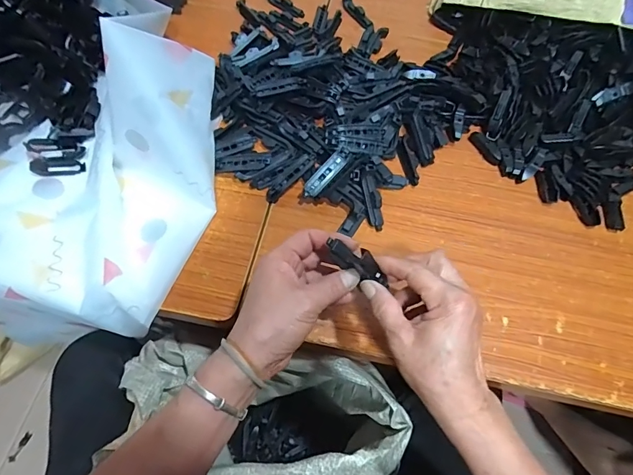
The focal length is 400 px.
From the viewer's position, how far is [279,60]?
1.833 feet

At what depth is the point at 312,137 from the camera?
1.646 feet

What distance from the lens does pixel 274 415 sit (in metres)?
0.684

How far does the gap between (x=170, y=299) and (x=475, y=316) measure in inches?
11.83

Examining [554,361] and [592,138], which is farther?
[592,138]

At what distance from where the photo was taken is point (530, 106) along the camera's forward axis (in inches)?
20.80

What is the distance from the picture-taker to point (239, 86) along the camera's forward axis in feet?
1.718

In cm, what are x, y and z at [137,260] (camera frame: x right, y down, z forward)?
(-19.4, 2.5, 43.9)

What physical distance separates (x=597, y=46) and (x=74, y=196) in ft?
2.296

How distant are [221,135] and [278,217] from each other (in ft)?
0.443

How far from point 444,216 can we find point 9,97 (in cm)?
59.2

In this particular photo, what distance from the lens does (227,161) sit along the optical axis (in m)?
0.491

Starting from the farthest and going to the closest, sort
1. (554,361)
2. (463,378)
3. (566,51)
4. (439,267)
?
(566,51) → (554,361) → (439,267) → (463,378)

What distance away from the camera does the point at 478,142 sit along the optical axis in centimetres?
53.1

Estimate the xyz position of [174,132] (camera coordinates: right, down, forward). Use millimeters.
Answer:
(-151, -112, 430)

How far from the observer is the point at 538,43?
0.561 metres

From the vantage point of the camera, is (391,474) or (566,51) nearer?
(391,474)

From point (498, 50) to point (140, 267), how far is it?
55.4 cm

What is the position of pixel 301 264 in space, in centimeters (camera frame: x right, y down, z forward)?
(-1.4, 2.4, 36.0)

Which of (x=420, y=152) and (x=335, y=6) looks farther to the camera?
(x=335, y=6)

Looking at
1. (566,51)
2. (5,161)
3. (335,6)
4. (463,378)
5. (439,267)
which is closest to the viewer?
(463,378)

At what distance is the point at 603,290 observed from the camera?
44.8cm

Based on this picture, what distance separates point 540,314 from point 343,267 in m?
0.235
